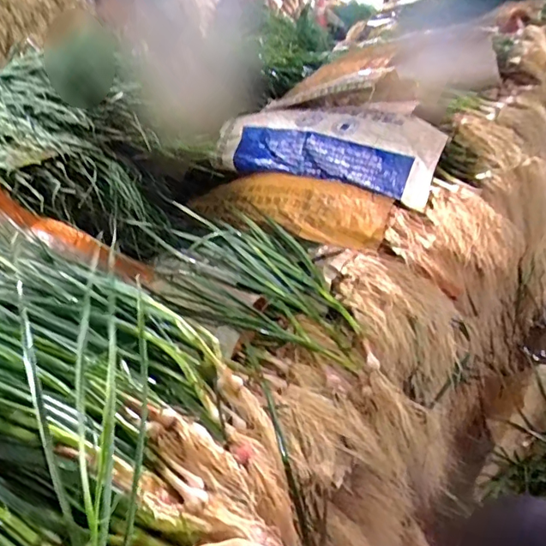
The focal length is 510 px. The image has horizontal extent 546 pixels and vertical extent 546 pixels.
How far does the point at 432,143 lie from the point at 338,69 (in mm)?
437

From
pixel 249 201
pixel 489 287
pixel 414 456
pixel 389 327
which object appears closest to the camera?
pixel 414 456

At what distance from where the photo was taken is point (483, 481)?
0.92m

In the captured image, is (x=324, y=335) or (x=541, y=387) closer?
(x=324, y=335)

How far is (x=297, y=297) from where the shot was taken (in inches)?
32.40

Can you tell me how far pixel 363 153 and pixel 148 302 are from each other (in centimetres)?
56.8

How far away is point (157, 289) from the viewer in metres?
0.86

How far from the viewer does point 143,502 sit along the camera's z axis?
423 millimetres

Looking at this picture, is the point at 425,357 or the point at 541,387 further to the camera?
the point at 541,387

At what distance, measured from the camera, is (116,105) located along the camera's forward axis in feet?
3.73

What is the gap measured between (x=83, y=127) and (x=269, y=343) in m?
0.68

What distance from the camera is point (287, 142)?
110.9 centimetres

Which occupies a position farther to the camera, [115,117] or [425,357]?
[115,117]

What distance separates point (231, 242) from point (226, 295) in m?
0.15

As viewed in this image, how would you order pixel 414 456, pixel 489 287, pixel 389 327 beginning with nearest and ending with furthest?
pixel 414 456 < pixel 389 327 < pixel 489 287

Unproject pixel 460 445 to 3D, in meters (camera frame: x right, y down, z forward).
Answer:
(0.355, 0.326, 0.958)

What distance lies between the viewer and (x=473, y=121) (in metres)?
1.09

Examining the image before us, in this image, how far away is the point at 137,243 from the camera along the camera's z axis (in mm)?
1024

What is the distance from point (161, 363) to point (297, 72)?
4.367ft

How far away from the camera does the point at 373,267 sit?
87.8 cm

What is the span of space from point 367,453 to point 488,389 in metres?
0.55

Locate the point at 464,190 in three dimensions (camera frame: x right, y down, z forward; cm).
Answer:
(34.6, -14.9, 91.7)

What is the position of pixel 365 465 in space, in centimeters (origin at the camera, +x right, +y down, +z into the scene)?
(11.7, 24.3, 63.8)
